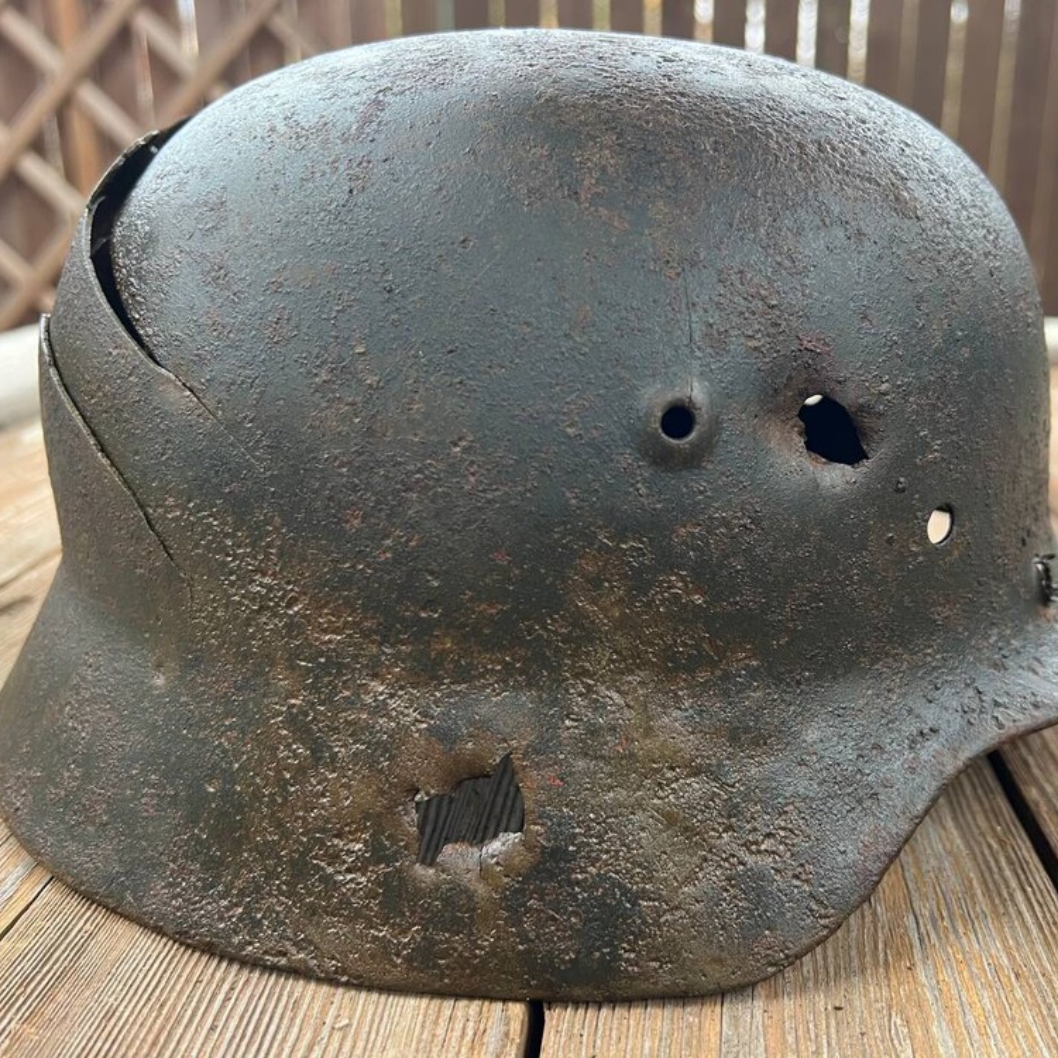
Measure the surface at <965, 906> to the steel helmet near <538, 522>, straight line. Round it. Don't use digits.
Fifteen centimetres
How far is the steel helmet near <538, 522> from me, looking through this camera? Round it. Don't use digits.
Thirty-eight centimetres
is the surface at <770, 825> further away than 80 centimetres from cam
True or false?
False
